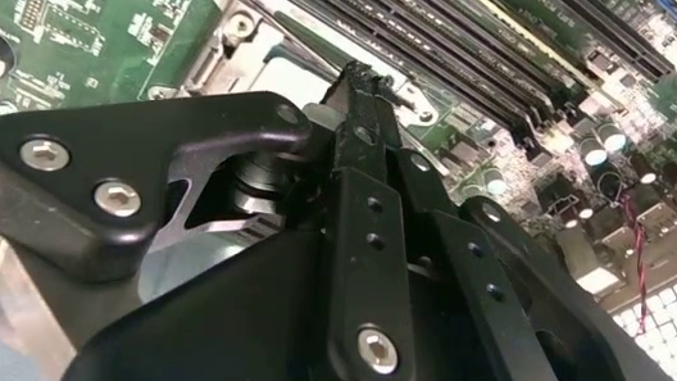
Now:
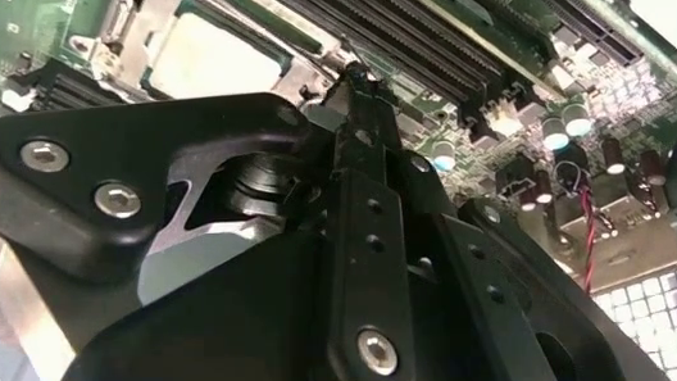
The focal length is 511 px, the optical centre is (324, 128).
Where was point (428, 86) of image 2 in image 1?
[485, 114]
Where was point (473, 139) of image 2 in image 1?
[530, 158]
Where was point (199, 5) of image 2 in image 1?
[286, 51]
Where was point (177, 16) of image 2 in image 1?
[266, 61]
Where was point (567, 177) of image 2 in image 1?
[609, 188]
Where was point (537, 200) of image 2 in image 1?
[580, 216]
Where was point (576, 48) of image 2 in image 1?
[609, 72]
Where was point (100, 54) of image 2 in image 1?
hidden
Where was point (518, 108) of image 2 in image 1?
[571, 125]
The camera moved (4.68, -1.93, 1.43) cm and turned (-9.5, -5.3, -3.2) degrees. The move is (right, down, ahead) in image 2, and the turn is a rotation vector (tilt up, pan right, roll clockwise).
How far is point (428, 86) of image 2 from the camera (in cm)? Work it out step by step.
Match in image 1: (485, 114)
Lens distortion: small
Without the rotation = (485, 114) rotated by (9.5, 5.3, 3.2) degrees = (545, 37)
Parallax in x = 545 - 428 = 117 px
Pixels from centre = 545 - 324 = 221 px
Depth = (focal length · move right - pixels from centre · move ahead) / parallax = (511 · 4.68 - 221 · 1.43) / 117 = (2391.48 - 316.03) / 117 = 2075.45 / 117 = 17.7 cm
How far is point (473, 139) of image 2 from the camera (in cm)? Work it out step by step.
Match in image 1: (530, 158)
Lens distortion: small
Without the rotation = (530, 158) rotated by (9.5, 5.3, 3.2) degrees = (588, 86)
Parallax in x = 588 - 473 = 115 px
Pixels from centre = 588 - 324 = 264 px
Depth = (focal length · move right - pixels from centre · move ahead) / parallax = (511 · 4.68 - 264 · 1.43) / 115 = (2391.48 - 377.52) / 115 = 2013.96 / 115 = 17.5 cm
